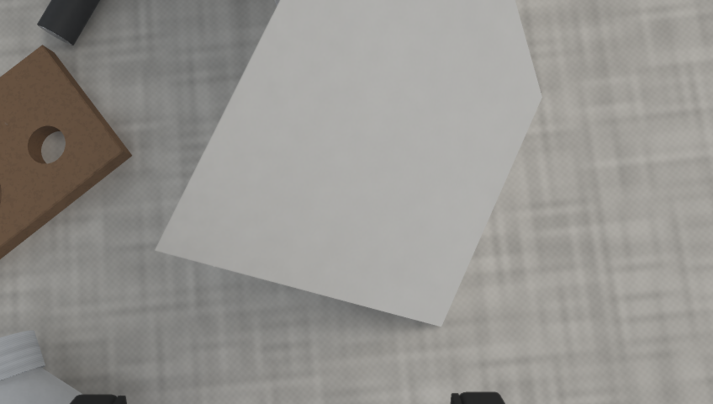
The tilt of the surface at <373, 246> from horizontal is 63°.
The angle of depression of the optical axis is 83°.
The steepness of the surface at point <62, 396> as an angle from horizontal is 87°.
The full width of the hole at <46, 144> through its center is 15 mm.
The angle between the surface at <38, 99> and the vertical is 90°.
